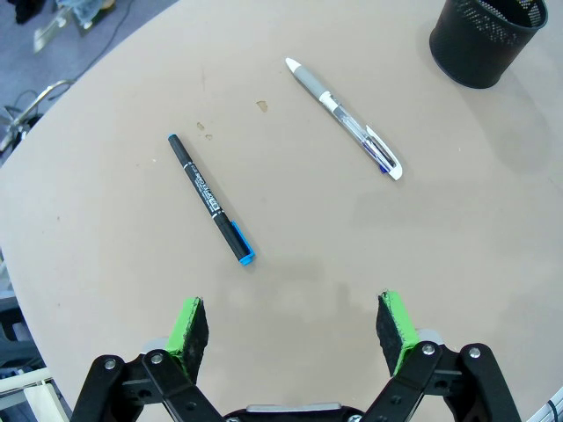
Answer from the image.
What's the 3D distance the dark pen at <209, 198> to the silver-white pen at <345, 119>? 0.129 meters.
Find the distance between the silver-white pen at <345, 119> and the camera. 0.250 meters.
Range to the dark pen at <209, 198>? 0.256 meters.
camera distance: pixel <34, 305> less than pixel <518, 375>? Nope.
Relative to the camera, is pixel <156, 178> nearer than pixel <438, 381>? Nope.
